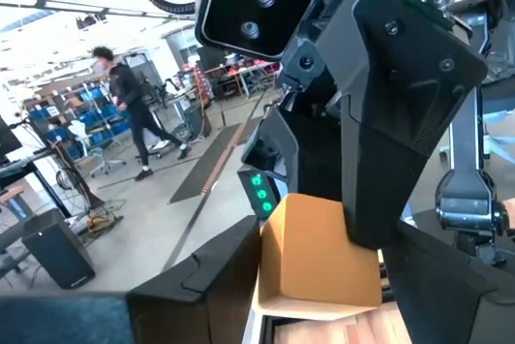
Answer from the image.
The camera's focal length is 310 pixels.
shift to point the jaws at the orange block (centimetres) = 0.4 left / 0.2 down
